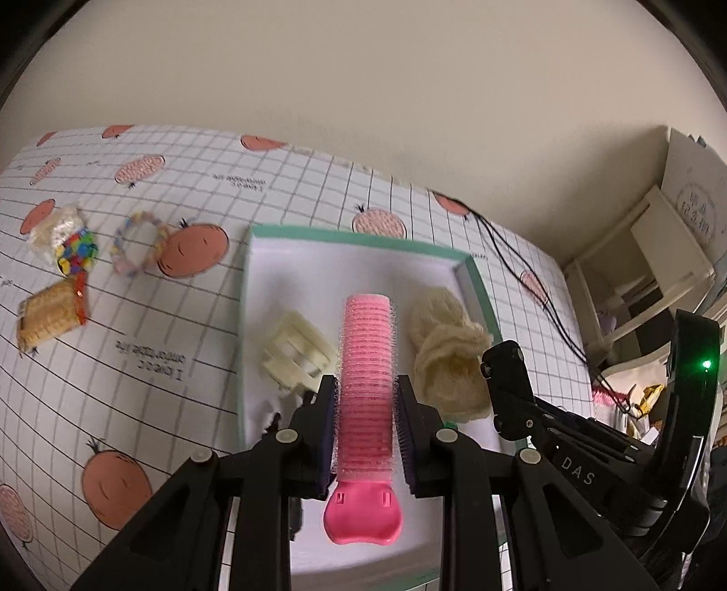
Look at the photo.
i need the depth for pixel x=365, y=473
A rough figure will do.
In camera coordinates, pixel x=365, y=473 has a depth of 0.09 m.
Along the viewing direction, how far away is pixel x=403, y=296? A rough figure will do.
From where the picture was taken, pixel x=403, y=296 is about 0.27 m away.
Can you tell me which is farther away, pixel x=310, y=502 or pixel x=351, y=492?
When pixel x=310, y=502 and pixel x=351, y=492 are compared by camera distance, the farther is pixel x=310, y=502.
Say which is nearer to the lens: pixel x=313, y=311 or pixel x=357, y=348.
Depth-wise, of pixel x=313, y=311 and pixel x=357, y=348, the nearer is pixel x=357, y=348.
